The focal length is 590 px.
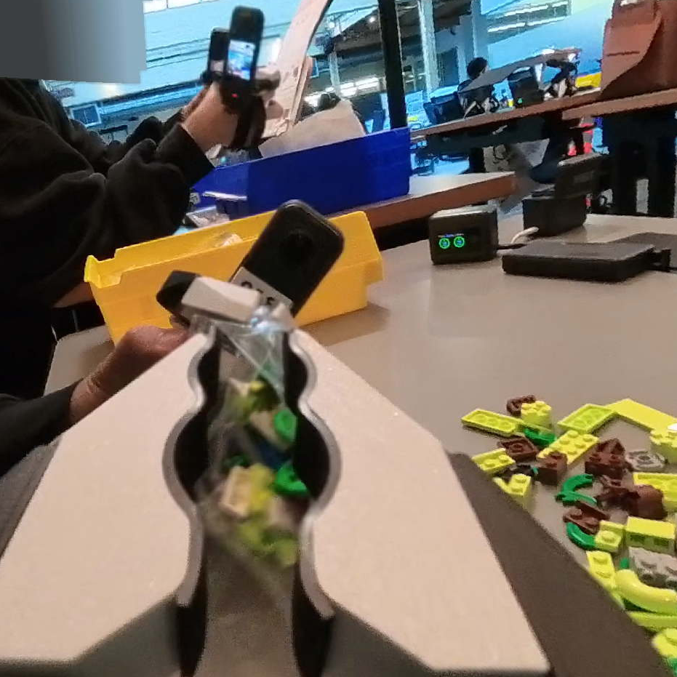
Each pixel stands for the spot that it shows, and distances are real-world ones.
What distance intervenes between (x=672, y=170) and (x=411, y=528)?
282.0cm

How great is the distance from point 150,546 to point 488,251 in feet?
2.338

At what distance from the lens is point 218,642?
22.3 cm

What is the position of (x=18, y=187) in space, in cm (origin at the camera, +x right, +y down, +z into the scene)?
(-44.0, -20.4, 76.2)

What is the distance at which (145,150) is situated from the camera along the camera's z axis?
0.828 m

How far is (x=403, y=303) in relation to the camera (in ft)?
2.111

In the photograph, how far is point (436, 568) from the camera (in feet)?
0.246

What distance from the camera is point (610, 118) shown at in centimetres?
244.7

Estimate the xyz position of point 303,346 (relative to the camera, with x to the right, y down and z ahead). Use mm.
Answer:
(-8, 2, 124)

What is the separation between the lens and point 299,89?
1.333 metres

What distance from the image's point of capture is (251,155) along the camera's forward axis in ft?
3.310

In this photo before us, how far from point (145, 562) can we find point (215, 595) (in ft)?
0.663

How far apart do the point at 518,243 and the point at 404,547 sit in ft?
2.489

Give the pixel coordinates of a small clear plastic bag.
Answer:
(255, 489)

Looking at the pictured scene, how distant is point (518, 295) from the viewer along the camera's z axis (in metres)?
0.601

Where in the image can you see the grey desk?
(539, 353)
